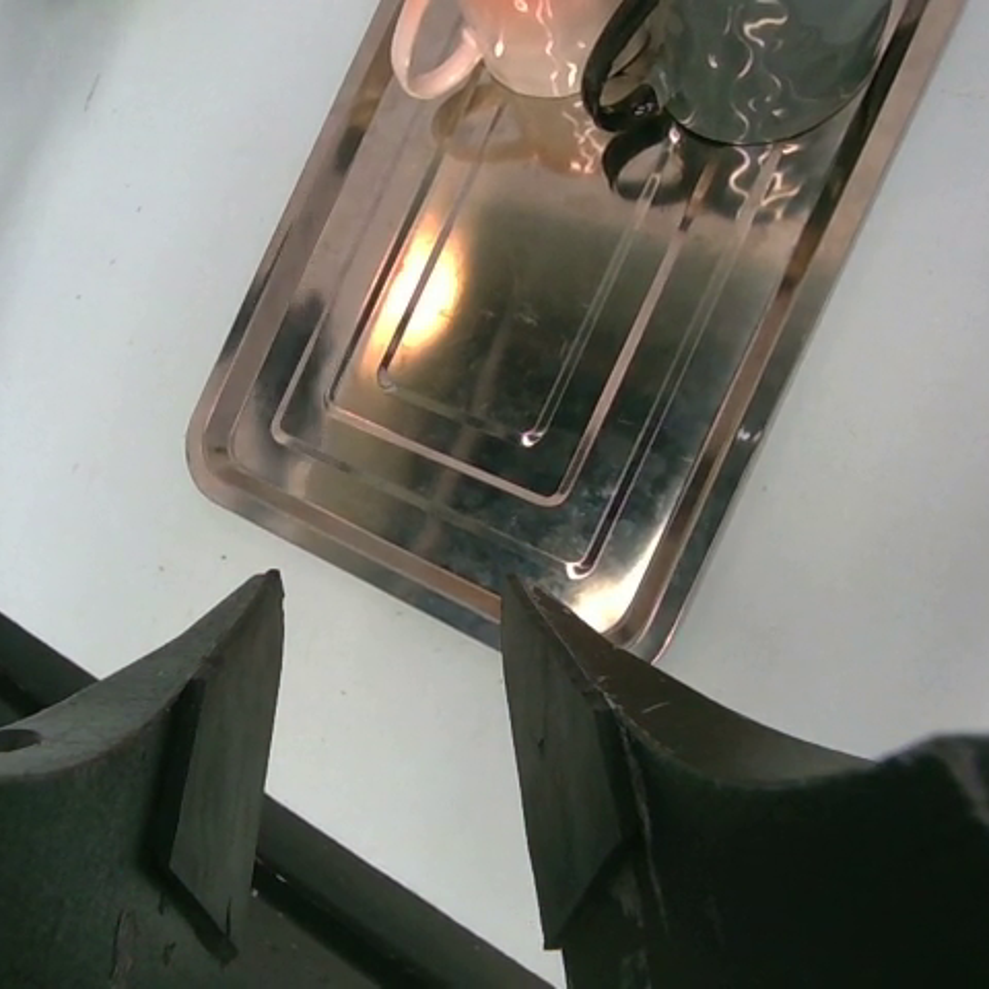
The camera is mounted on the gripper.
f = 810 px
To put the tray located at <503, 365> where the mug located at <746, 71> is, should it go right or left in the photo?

right

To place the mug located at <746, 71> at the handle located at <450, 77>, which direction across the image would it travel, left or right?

left

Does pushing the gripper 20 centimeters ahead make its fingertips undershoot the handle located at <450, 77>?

yes

